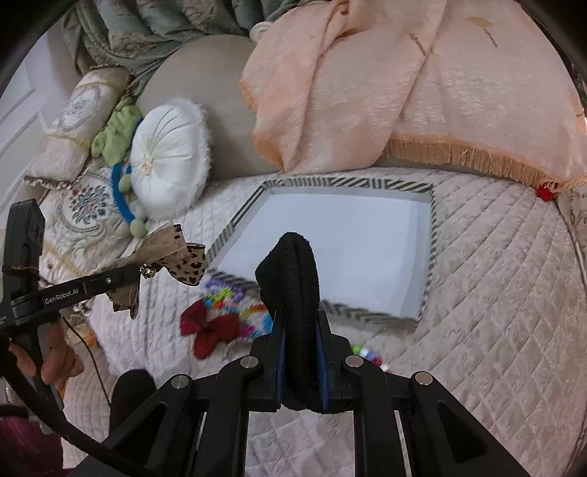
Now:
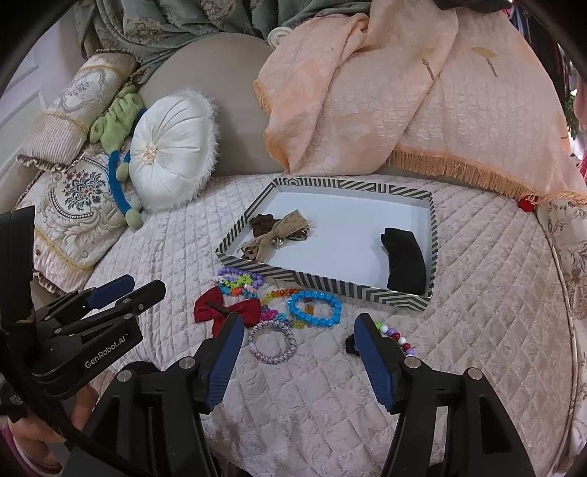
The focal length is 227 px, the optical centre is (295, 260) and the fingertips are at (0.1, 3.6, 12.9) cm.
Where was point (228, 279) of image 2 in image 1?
[212, 291]
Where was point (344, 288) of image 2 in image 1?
[320, 305]
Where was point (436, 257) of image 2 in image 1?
[434, 265]
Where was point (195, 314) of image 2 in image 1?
[181, 327]
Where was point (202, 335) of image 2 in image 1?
[186, 348]
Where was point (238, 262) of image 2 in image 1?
[220, 274]
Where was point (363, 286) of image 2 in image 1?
[340, 304]
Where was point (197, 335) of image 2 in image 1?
[181, 347]
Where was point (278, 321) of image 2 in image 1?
[253, 338]
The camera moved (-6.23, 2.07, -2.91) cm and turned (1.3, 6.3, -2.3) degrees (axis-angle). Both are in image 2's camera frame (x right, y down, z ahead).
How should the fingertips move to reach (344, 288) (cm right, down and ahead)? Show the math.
Same point in image 1: (320, 305)
Lens distortion: small
Without the rotation = (320, 305) rotated by (-1.3, -6.3, 2.3) degrees = (293, 311)
Disparity in x = 293 - 344 = -51 px
Pixels from centre = 293 - 295 = -2 px
Depth = (focal length × move right - pixels from centre × move ahead) / disparity = (227 × (-6.23) - (-2) × (-2.91)) / (-51) = (-1414.21 - 5.82) / (-51) = -1420.03 / (-51) = 27.8 cm
Right of the camera ≈ 6.1 cm
Down from the camera ≈ 3.6 cm
Offset = (right, down, depth) - fingertips = (6.1, 3.6, 27.8) - (0.1, 3.6, 12.9) = (6.0, 0.0, 14.9) cm
Between the fingers? no
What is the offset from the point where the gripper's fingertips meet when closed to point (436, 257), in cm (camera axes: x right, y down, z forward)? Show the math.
Same point in image 1: (434, 265)
Lens distortion: too large to triangulate
Estimated depth ≈ 25.5 cm
Right of the camera ≈ 18.5 cm
Down from the camera ≈ -0.3 cm
Offset = (right, down, depth) - fingertips = (18.5, -0.3, 25.5) - (0.1, 3.6, 12.9) = (18.4, -3.9, 12.6) cm
Between the fingers? no
